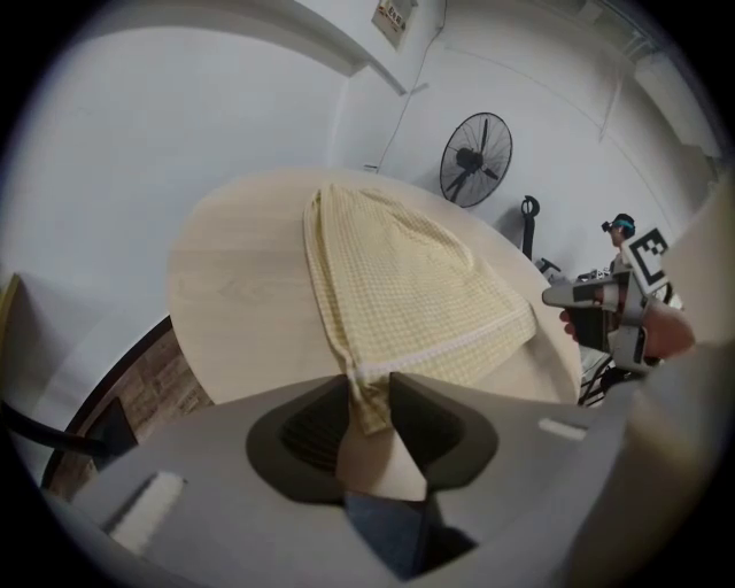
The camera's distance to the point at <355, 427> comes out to nine centimetres.
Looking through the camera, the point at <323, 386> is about eight centimetres away.
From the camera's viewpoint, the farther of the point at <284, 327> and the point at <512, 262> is the point at <512, 262>.
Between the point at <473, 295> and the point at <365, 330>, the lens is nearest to the point at <365, 330>.
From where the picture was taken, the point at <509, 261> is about thirty-nine centimetres away.
